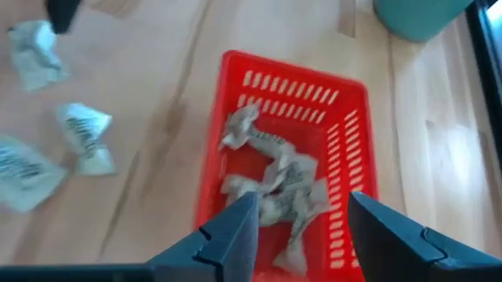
Find: distance between gripper tips and the packet at <83, 122>. A rough figure will do. Tell me briefly.
17 centimetres, roughly.
is the red basket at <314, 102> on the gripper's right side
Return a boolean.
True
how far forward along the gripper's pointing direction is the red basket relative to the finger tips
A rough figure will do. Tell me briefly.
Roughly 14 centimetres.
Given the wrist camera frame, should the end effector be moved up or down to point directly at the red basket? Tell me briefly.
Up, as the camera sees it.
